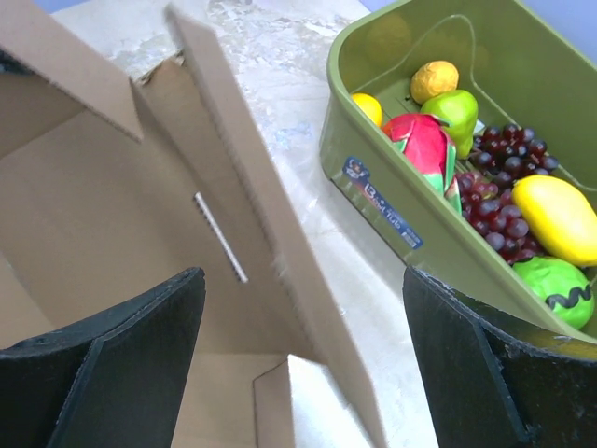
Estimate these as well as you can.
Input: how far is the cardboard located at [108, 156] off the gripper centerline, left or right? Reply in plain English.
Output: My estimate is 108 millimeters to the left.
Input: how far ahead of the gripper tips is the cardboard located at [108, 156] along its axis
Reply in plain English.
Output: Close to 78 millimeters.
